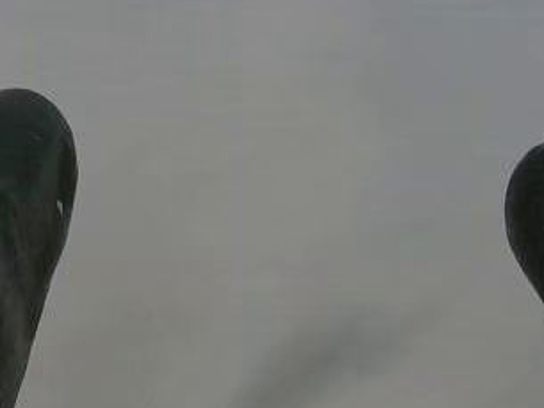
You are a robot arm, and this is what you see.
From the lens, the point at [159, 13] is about 10.0 in away.
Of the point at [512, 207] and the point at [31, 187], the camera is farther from the point at [512, 207].
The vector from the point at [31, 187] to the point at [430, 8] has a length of 8.6 in.
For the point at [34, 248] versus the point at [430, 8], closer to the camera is the point at [34, 248].
